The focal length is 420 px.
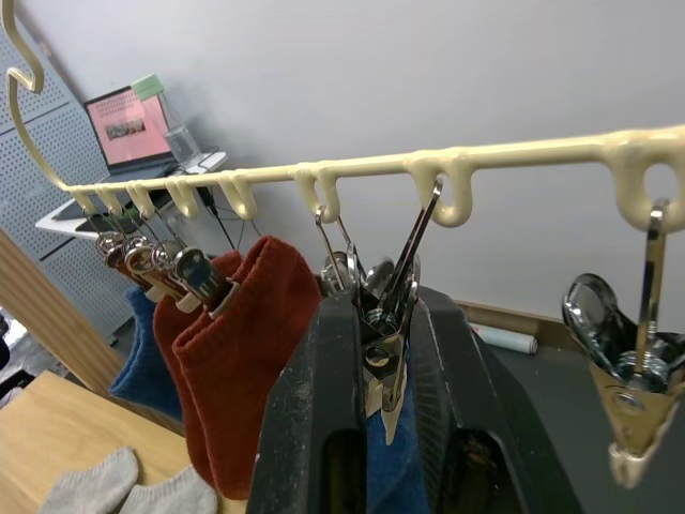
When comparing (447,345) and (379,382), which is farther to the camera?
(379,382)

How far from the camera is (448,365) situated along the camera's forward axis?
0.068 meters

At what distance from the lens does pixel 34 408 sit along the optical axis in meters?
0.568

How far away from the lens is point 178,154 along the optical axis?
4.229 ft

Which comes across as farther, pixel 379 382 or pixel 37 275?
pixel 37 275

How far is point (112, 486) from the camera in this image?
0.408m

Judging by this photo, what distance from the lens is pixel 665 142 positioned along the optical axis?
80 millimetres

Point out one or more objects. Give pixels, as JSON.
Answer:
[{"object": "metal clip", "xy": [377, 281]}]

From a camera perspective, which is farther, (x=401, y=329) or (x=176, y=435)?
(x=176, y=435)

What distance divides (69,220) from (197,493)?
4.189 feet

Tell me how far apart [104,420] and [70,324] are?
0.146 meters

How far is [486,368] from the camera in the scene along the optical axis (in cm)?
6.9

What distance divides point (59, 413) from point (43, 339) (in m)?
0.185

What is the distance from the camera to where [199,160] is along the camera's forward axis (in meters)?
1.291

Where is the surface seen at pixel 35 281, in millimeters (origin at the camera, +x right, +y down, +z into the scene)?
(-305, 24, 409)

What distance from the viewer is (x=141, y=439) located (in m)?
0.456

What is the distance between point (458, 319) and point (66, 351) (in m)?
0.489

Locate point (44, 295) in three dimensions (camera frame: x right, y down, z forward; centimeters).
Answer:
(-30.1, 3.9, 41.5)
